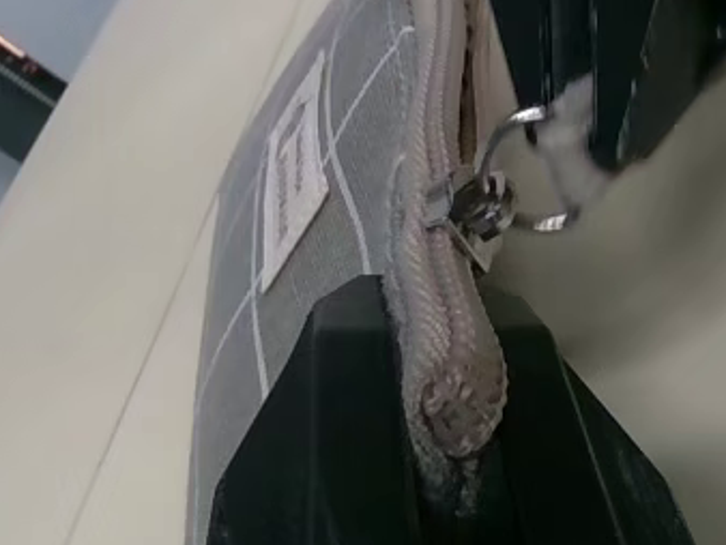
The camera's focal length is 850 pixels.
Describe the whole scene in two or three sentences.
A close-up view shows a grey fabric pouch with white lines, a pale label and a beige zipper, set against a cream-coloured surface. Black gripper jaws pinch the end of the pouch at the bottom. At the upper right, another dark gripper-like tool is at the metal ring of the zipper pull.

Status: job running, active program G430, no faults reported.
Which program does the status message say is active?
The active program is G430.

Would you say pixel column 615, row 50 lies more than 5.7 centimetres from where the camera is?
yes

How much distance separates the camera from the small white label at column 295, row 168 (centimetres)? Leave out the unit.
15.4

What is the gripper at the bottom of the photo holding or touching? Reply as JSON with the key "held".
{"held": "end of a zipped fabric pouch"}

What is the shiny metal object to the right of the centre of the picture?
A zipper pull with a ring

